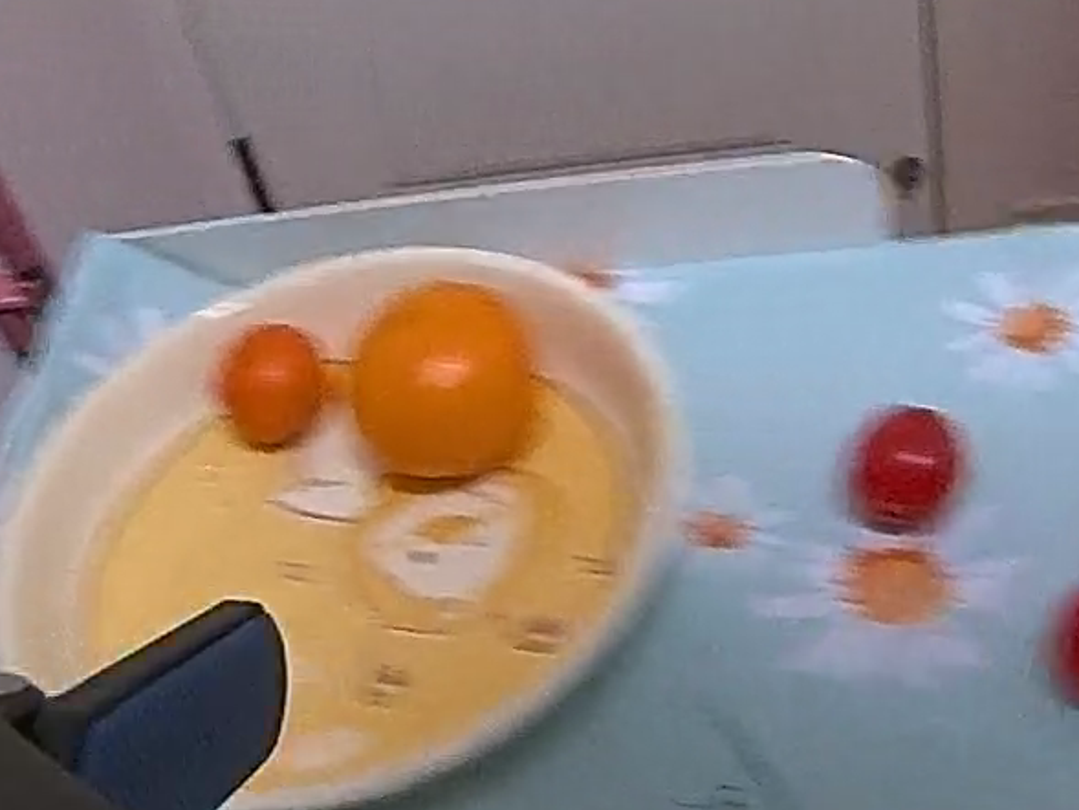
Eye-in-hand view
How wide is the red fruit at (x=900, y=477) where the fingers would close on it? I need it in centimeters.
3.0 cm

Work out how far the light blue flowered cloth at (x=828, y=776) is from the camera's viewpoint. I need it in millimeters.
311 mm

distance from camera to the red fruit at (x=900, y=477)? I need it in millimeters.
356 mm

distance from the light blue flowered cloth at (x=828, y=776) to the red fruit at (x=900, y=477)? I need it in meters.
0.083 m

